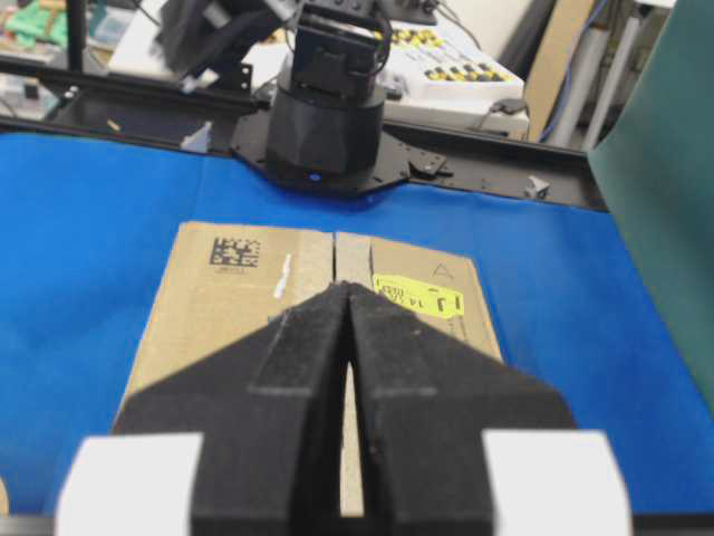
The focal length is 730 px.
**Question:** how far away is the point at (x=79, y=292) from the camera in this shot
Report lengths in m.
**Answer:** 0.568 meters

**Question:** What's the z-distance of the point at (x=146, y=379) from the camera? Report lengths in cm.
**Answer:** 36.3 centimeters

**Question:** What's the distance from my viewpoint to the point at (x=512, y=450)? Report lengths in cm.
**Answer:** 6.6 centimeters

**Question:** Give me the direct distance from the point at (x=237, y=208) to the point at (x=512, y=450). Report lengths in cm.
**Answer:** 66.7 centimeters

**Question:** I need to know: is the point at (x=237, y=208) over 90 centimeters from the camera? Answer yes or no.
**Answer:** No

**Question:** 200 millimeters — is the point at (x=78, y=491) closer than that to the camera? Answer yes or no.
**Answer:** Yes

